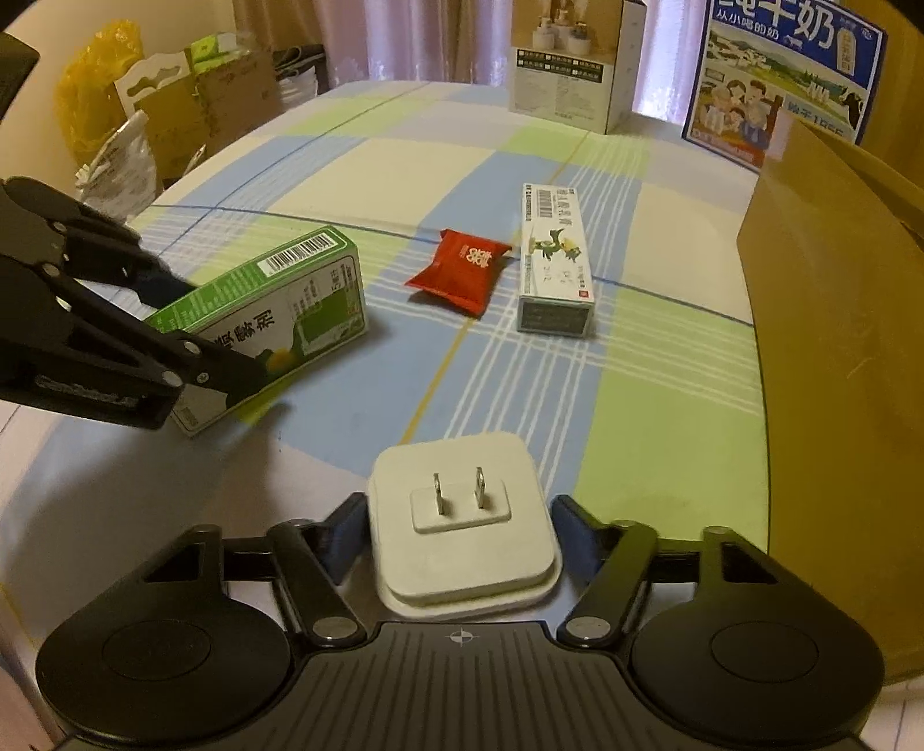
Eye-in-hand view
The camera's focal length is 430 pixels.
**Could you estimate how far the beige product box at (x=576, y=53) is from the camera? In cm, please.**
Around 35.4 centimetres.

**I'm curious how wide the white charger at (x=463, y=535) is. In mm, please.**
Around 50 millimetres across.

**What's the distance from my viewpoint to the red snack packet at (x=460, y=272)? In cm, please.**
The camera is 23.6 centimetres from the red snack packet at (x=460, y=272).

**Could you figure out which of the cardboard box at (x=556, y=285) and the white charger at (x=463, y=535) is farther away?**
The cardboard box is deeper.

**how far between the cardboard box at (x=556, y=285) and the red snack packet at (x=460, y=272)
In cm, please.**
Roughly 5.7 centimetres in a straight line.

